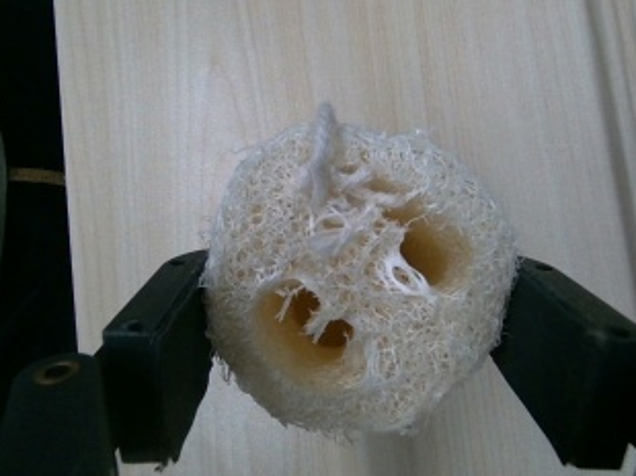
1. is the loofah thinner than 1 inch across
No.
